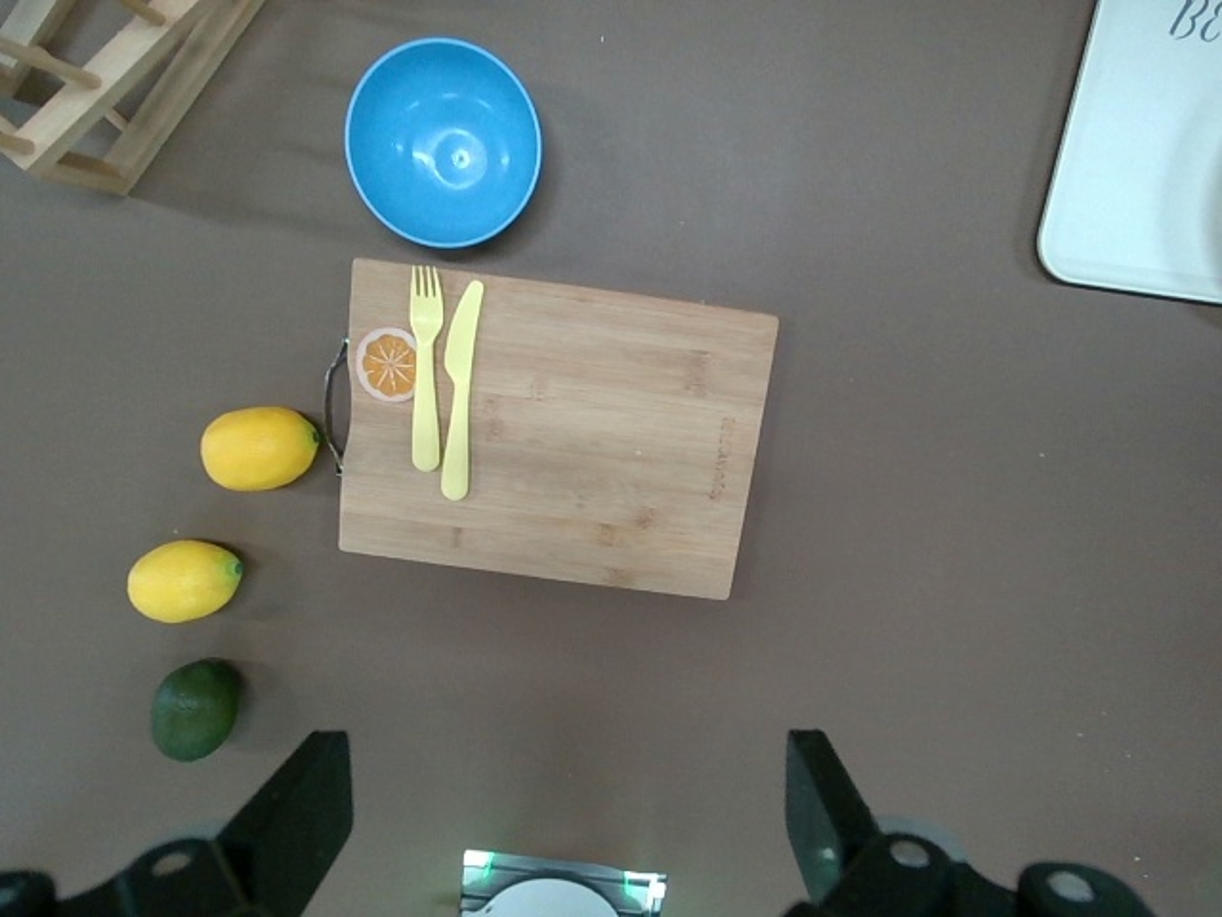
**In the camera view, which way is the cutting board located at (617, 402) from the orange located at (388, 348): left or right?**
right

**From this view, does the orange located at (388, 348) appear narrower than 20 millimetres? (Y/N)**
N

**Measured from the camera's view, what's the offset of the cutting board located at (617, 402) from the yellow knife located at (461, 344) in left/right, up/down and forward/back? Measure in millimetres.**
121 millimetres right, 43 millimetres down and 14 millimetres forward

